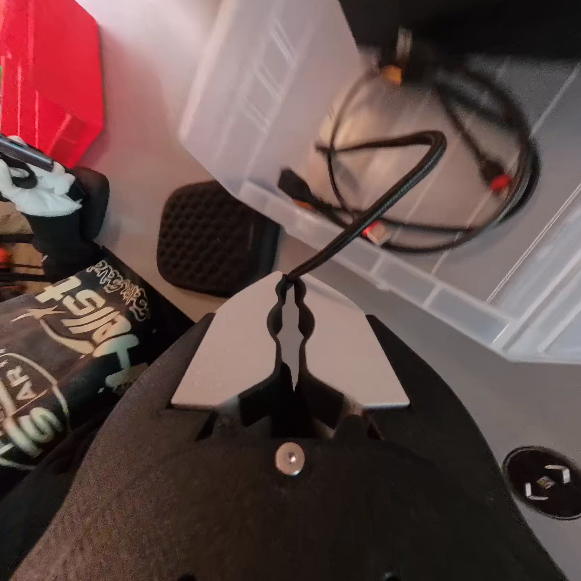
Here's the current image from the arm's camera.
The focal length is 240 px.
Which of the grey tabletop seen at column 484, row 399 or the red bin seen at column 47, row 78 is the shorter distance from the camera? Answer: grey tabletop
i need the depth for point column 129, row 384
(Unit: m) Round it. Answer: 0.36
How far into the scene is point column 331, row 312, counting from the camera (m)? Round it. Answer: 0.10
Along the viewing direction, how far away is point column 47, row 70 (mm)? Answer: 401
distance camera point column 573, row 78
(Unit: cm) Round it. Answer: 13
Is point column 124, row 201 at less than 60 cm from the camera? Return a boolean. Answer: True
